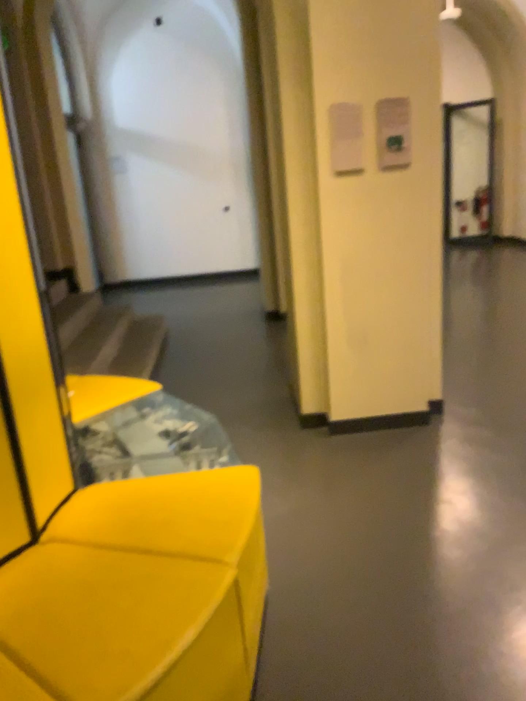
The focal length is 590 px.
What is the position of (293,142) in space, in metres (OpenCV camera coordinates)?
(0.16, -1.03, 3.05)

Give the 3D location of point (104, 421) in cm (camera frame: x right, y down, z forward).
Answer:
(-63, 32, 237)

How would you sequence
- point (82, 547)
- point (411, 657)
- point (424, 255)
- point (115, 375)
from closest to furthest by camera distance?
point (82, 547)
point (411, 657)
point (424, 255)
point (115, 375)

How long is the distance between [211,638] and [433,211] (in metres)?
2.32

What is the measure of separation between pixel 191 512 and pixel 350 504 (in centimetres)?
107

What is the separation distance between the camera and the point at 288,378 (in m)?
4.14

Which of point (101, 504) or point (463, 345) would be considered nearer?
point (101, 504)

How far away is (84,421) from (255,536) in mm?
1030

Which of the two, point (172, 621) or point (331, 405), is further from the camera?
point (331, 405)

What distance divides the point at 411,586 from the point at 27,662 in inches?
51.6

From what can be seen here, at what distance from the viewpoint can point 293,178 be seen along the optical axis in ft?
10.2

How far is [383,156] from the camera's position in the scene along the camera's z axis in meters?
2.87

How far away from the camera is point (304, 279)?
10.5 feet

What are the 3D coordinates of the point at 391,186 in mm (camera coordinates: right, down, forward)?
(641, -773, 2918)

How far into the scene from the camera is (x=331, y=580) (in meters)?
2.10

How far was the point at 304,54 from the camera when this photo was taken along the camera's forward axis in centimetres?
285

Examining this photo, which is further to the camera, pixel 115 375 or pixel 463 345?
pixel 463 345

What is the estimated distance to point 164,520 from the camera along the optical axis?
5.43ft

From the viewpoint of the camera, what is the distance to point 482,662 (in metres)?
1.72

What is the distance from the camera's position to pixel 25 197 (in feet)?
5.50

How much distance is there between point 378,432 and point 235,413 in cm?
89

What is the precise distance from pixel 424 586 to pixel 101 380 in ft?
5.55

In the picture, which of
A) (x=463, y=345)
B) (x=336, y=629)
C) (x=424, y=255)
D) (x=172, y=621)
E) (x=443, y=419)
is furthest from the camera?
(x=463, y=345)
